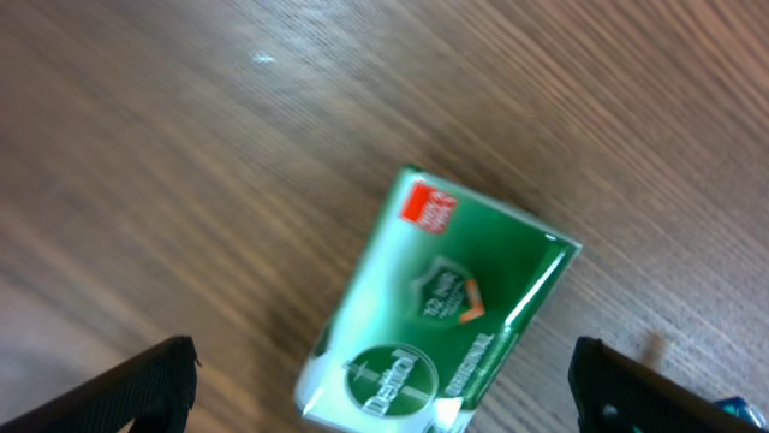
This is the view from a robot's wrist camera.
gripper cam: up or down to line up with the green soap packet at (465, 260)?
A: up
B: down
Answer:
A: up
How much left-right adjustment before the fingers are lined up with the green soap packet?
A: right 2.5 cm
B: left 2.5 cm
Answer:
A: right 2.5 cm
Tell me whether the jaws would still fall short of the green soap packet once pushed 4 cm along their axis.
A: Yes
B: No
Answer:
B: No
